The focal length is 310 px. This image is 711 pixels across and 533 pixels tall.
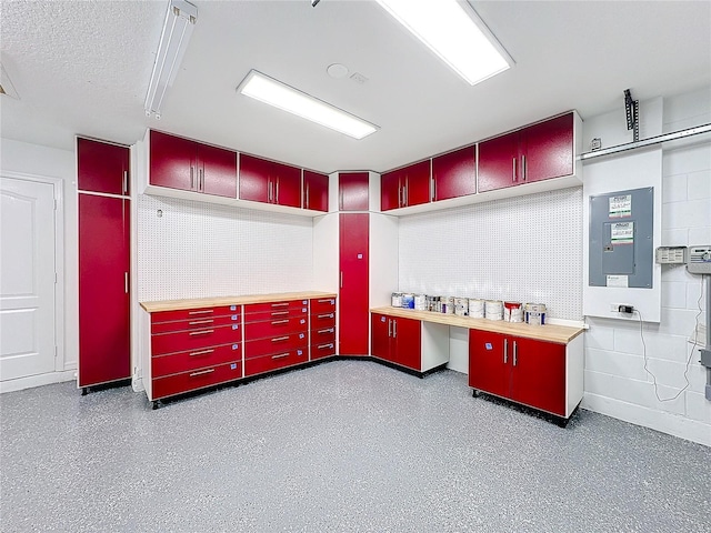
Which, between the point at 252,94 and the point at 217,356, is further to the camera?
the point at 217,356

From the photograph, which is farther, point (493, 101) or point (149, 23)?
point (493, 101)

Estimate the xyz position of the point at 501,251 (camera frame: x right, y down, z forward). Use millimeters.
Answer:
(1721, -177, 3641)

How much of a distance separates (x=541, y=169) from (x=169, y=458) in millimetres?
3861

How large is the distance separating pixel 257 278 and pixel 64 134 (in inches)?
99.9

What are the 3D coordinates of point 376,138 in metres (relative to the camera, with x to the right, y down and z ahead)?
(0.22, -1.39, 3.34)

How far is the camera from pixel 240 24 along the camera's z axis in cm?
176

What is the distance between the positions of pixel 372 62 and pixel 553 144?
1.87 metres

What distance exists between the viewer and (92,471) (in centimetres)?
204

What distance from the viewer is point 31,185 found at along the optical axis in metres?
3.49

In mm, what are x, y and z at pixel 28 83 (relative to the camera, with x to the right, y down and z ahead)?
(-2464, -1376, 2328)

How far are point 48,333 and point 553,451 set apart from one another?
17.1ft

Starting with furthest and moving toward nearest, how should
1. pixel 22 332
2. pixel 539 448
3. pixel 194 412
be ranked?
pixel 22 332
pixel 194 412
pixel 539 448

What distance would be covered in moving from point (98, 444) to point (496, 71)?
13.1ft

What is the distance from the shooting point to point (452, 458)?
7.18 ft

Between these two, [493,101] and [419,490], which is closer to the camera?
[419,490]

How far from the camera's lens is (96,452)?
2.24 metres

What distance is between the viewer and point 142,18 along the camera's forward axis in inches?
67.7

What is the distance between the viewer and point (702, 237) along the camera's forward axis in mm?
2402

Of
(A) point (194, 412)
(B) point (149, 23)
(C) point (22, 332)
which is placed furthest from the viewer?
(C) point (22, 332)

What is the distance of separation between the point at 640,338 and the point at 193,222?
473cm

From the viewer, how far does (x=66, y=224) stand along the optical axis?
12.1 ft

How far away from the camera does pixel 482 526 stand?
162 centimetres
